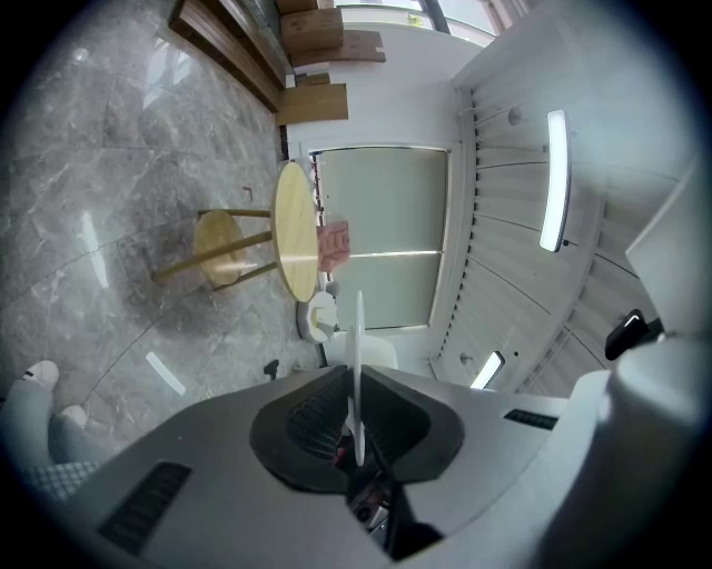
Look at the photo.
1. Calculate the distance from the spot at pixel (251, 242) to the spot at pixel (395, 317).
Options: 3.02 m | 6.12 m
3.02 m
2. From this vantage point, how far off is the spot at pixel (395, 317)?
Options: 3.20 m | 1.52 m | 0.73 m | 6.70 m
3.20 m
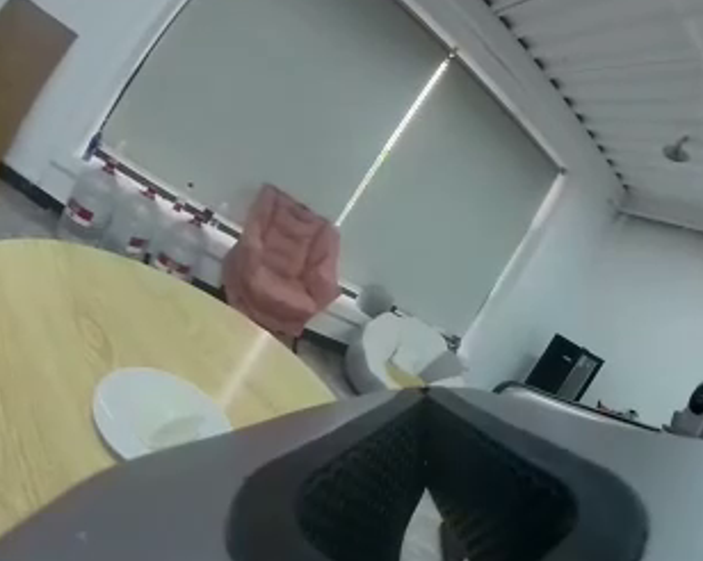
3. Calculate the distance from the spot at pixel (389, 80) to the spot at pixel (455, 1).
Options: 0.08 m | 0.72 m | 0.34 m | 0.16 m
0.72 m
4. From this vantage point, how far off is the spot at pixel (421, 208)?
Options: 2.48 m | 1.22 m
2.48 m
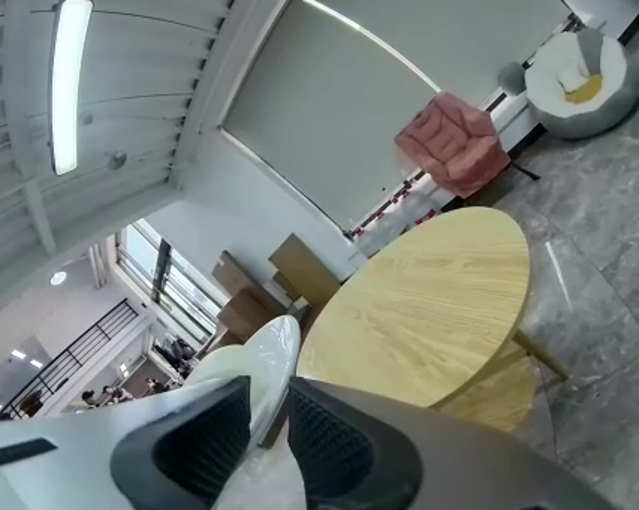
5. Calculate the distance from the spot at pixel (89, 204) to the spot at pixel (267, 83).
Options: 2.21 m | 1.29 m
2.21 m
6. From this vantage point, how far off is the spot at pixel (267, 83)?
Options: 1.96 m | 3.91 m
1.96 m
